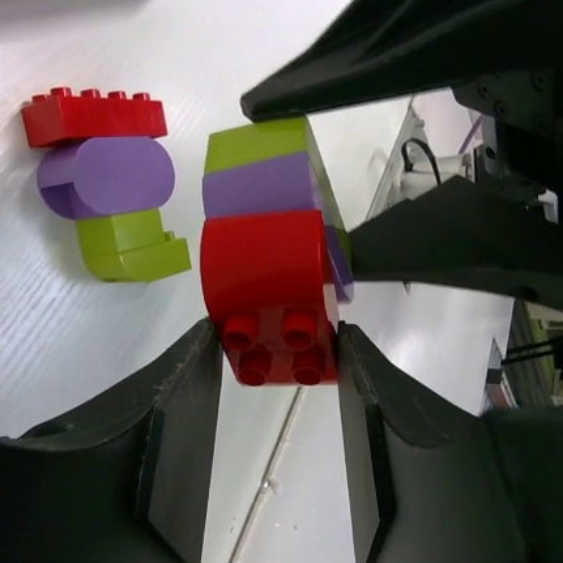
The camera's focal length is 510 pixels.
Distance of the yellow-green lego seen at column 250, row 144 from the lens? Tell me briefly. The yellow-green lego seen at column 250, row 144 sits about 15.1 centimeters away.
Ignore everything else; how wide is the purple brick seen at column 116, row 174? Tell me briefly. Around 3.7 centimeters, I'd say.
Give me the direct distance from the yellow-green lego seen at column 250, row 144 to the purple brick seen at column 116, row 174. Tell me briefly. It comes to 12.9 centimeters.
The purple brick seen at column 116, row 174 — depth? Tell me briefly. It's 25.4 centimeters away.
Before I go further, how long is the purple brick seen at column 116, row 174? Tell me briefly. My estimate is 6.7 centimeters.
